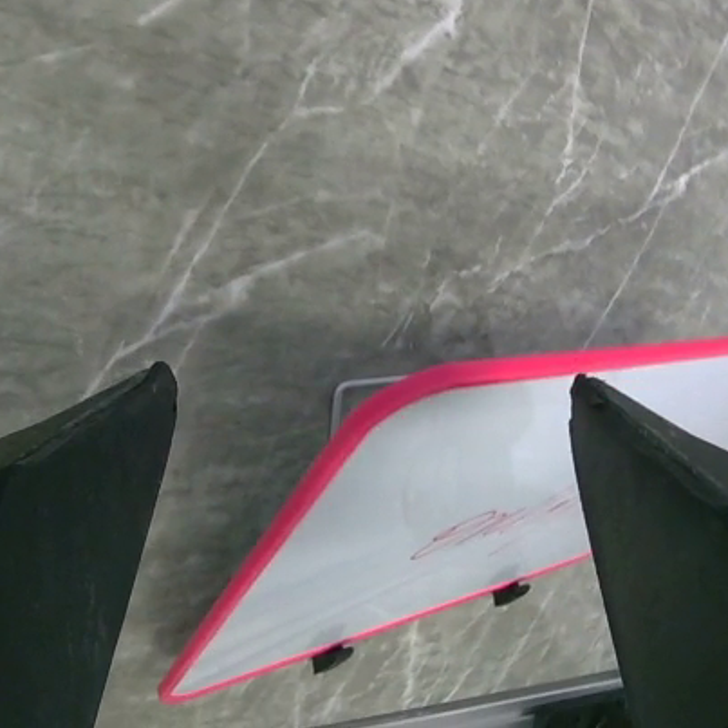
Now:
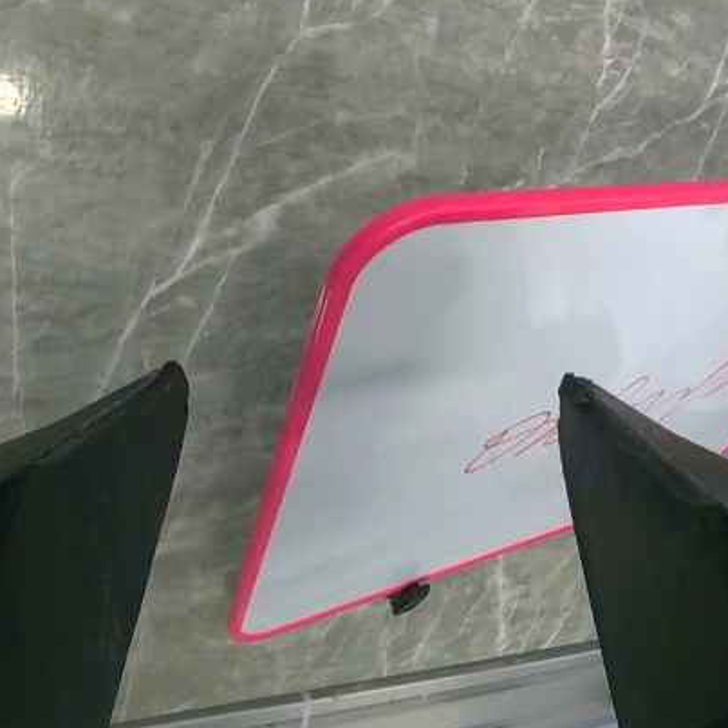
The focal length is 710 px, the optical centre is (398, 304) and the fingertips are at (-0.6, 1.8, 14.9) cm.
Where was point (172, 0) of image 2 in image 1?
[176, 71]
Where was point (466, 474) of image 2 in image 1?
[412, 560]
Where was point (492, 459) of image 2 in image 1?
[437, 548]
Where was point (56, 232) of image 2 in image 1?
[31, 289]
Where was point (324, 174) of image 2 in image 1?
[299, 249]
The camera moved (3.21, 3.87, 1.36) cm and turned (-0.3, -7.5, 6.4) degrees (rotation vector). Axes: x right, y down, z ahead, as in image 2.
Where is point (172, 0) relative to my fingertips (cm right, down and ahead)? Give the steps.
Match in image 1: (176, 71)
Lens distortion: small
Without the rotation = (176, 71) rotated by (0.3, 7.5, -6.4) degrees = (250, 95)
Disparity in y = 95 − 0 = 95 px
Pixels from centre = 95 − 304 = -209 px
Depth = (focal length × move down − pixels from centre × move ahead) ÷ disparity = (710 × 3.87 − (-209) × 1.36) ÷ 95 = (2747.7 − (-284.24)) ÷ 95 = 3031.94 ÷ 95 = 31.9 cm
Right of the camera ≈ -10.3 cm
Down from the camera ≈ -13.8 cm
Offset = (right, down, depth) − fingertips = (-10.3, -13.8, 31.9) − (-0.6, 1.8, 14.9) = (-9.7, -15.6, 17.0) cm
Between the fingers? no
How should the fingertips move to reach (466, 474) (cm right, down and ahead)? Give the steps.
Match in image 1: (412, 560)
Lens distortion: small
Without the rotation = (412, 560) rotated by (0.3, 7.5, -6.4) degrees = (534, 551)
Disparity in y = 551 − 474 = 77 px
Pixels from centre = 551 − 304 = 247 px
Depth = (focal length × move down − pixels from centre × move ahead) ÷ disparity = (710 × 3.87 − 247 × 1.36) ÷ 77 = (2747.7 − 335.92) ÷ 77 = 2411.78 ÷ 77 = 31.3 cm
Right of the camera = (x − centre x) × depth ÷ focal length = (466 − 398) × 31.3 ÷ 710 = 3.0 cm
Down from the camera = (y − centre y) × depth ÷ focal length = (474 − 304) × 31.3 ÷ 710 = 7.5 cm
Offset = (right, down, depth) − fingertips = (3.0, 7.5, 31.3) − (-0.6, 1.8, 14.9) = (3.6, 5.7, 16.4) cm
Between the fingers? no
